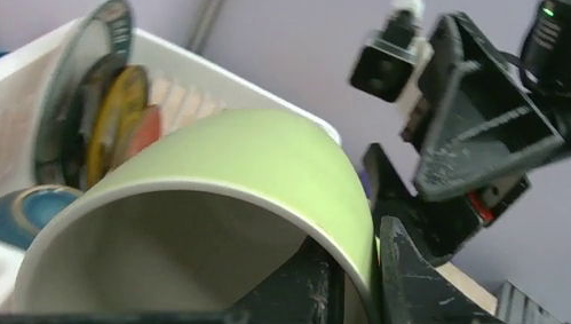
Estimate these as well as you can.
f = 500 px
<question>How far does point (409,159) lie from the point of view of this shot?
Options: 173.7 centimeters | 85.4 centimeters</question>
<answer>85.4 centimeters</answer>
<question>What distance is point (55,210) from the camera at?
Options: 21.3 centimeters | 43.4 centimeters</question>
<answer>43.4 centimeters</answer>
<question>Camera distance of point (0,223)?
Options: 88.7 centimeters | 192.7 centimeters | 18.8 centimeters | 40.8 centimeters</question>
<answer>40.8 centimeters</answer>
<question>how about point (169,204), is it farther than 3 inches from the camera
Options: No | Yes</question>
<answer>Yes</answer>
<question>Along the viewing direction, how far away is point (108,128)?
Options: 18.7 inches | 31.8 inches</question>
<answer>18.7 inches</answer>
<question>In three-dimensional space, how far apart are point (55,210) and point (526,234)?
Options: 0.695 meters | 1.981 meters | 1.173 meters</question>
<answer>0.695 meters</answer>
